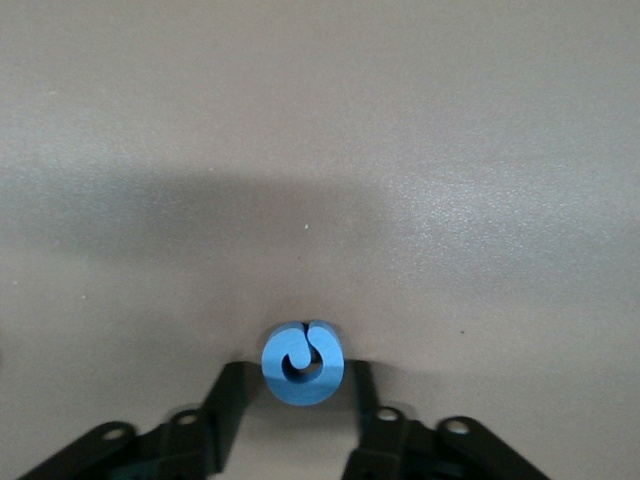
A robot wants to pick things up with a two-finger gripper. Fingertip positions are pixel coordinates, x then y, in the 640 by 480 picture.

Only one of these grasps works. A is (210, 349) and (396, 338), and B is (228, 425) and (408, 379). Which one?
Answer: A

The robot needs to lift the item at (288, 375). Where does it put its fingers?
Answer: [[237, 349], [371, 366]]

